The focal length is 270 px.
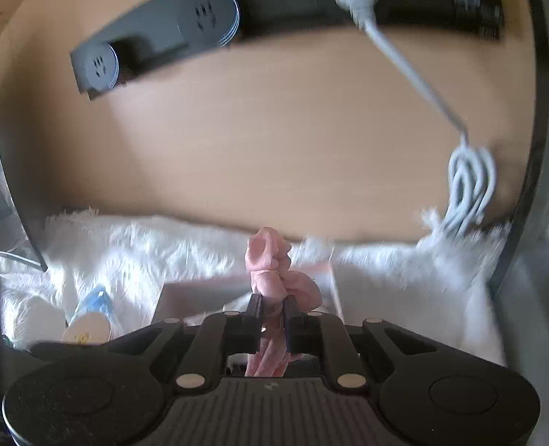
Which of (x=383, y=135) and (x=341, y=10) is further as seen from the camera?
(x=383, y=135)

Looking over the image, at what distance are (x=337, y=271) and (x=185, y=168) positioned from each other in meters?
0.217

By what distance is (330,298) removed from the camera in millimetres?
268

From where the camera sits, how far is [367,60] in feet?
0.670

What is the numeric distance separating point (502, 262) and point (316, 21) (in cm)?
27.1

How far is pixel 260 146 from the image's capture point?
283 millimetres

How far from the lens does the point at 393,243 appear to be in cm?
29.8

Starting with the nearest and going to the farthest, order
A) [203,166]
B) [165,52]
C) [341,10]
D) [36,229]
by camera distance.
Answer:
[341,10]
[165,52]
[203,166]
[36,229]

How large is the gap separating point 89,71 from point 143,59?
74mm

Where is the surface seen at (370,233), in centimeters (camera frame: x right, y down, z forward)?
(11.1, 1.2, 30.3)

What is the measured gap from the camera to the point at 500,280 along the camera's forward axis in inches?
7.35

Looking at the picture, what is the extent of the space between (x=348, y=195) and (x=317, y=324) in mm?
220

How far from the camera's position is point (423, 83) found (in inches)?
5.46

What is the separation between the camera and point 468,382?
0.046 m

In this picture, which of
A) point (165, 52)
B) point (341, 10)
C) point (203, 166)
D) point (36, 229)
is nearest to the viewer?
point (341, 10)

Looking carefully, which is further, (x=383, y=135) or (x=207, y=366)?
(x=383, y=135)

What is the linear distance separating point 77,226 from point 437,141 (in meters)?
0.529

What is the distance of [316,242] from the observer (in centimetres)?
29.6

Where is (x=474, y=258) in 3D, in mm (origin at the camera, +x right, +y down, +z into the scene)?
(210, 34, 229)

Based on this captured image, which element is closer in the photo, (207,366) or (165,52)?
(207,366)

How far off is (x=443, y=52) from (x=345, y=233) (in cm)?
22.6

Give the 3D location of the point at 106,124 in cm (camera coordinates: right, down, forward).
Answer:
(-23.4, -14.2, 31.3)

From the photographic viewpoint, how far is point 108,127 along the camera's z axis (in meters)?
0.316
